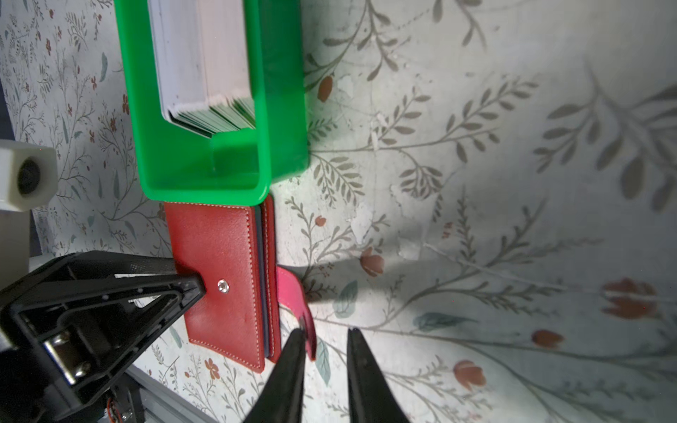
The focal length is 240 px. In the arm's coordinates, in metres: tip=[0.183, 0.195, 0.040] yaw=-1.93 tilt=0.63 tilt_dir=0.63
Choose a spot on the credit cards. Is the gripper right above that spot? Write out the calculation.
Credit cards: at (205, 66)
Where the gripper would land: (356, 304)
Gap right in the image ≈ -0.038 m
Gap up in the image ≈ 0.098 m
Image right, in the arm's axes = (cos(yaw), sin(yaw)) = (cos(-1.93), sin(-1.93)) = (-0.352, -0.936)
Image up, in the arm's axes = (-sin(yaw), cos(yaw)) = (0.936, -0.352)
Move = gap right × image right + gap up × image up = -0.038 × (-0.352, -0.936) + 0.098 × (0.936, -0.352) = (0.105, 0.001) m
Goal = tip + move = (0.183, 0.195) + (0.105, 0.001) = (0.288, 0.196) m
Length of the move = √(0.105² + 0.001²) = 0.105 m
Lined up (within 0.02 m)? 0.105 ≥ 0.02, so no
